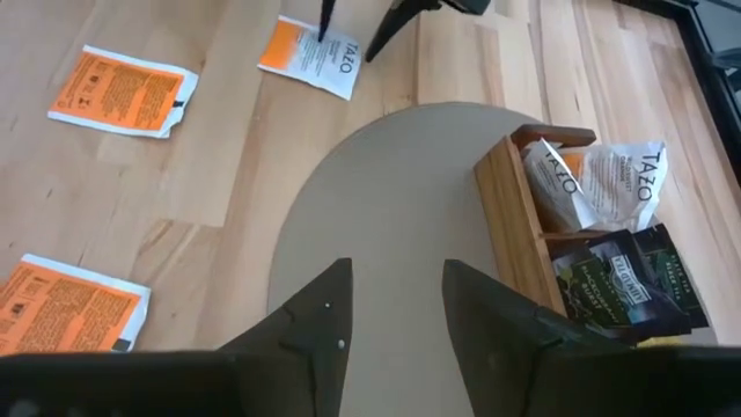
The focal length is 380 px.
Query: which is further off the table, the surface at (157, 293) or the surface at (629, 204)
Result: The surface at (629, 204)
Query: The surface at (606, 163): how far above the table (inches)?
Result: 3 inches
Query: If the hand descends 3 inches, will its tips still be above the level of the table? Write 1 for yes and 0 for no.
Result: 1
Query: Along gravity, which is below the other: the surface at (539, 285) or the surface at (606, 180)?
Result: The surface at (539, 285)
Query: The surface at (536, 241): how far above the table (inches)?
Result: 2 inches
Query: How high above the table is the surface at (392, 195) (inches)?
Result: 0 inches
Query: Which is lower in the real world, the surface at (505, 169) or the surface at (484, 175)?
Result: The surface at (484, 175)
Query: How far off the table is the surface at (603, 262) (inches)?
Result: 2 inches
